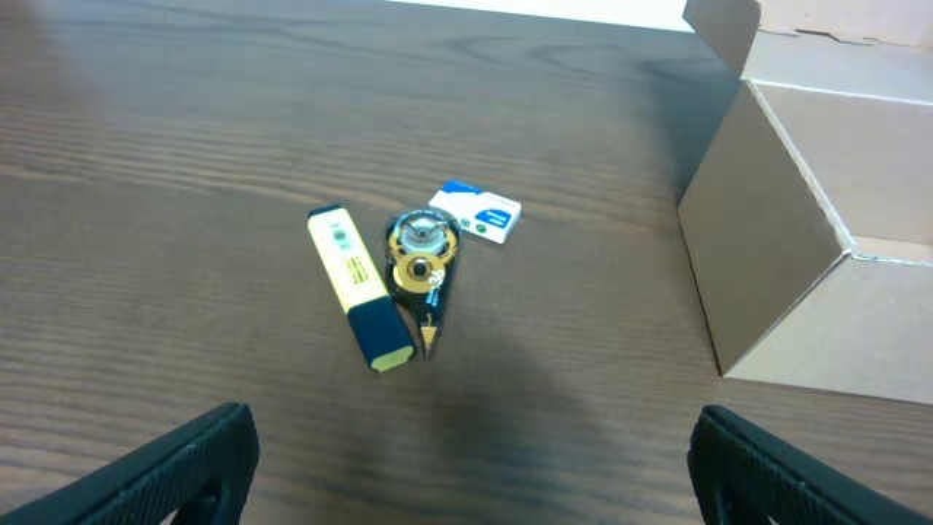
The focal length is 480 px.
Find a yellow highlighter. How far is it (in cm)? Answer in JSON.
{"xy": [384, 337], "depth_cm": 23.5}
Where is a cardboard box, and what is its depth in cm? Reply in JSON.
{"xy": [805, 210], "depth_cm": 20.2}
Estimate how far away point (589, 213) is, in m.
0.33
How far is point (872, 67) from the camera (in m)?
0.30
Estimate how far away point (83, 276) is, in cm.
26.2
